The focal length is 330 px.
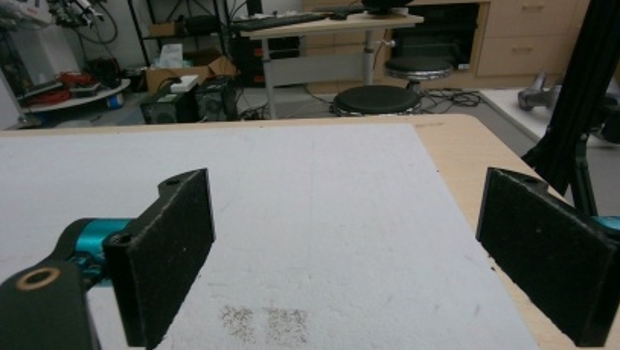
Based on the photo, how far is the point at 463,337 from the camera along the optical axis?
0.571 ft

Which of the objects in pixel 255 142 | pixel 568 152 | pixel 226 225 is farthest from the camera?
pixel 568 152

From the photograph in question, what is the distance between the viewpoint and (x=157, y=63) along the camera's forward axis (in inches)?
101.25

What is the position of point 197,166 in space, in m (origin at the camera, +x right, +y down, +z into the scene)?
(-0.122, -0.009, 0.359)

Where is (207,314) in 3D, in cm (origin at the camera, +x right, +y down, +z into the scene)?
(-6.1, 8.3, 19.6)

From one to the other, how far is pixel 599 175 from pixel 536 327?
1970mm

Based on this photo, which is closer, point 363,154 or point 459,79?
point 363,154

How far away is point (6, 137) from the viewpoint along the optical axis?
0.465 meters

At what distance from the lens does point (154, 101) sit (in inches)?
61.83

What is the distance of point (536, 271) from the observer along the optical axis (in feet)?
0.260

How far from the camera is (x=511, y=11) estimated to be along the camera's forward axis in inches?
91.93

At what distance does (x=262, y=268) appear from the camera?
0.226 meters

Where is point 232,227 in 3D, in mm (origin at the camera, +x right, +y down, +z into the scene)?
(-62, 42, 266)

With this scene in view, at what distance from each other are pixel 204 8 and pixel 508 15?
8.288ft

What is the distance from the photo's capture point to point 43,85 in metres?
2.495

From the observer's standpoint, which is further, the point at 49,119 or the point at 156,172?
the point at 49,119

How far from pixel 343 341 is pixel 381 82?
2670 mm

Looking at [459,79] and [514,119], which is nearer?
[514,119]

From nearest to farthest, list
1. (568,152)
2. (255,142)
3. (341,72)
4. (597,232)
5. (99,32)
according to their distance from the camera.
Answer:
(597,232) → (255,142) → (568,152) → (341,72) → (99,32)

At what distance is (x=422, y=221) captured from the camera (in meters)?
0.259

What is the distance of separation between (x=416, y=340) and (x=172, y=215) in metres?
0.152

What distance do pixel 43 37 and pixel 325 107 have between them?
7.189 feet

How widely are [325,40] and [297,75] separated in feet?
2.615
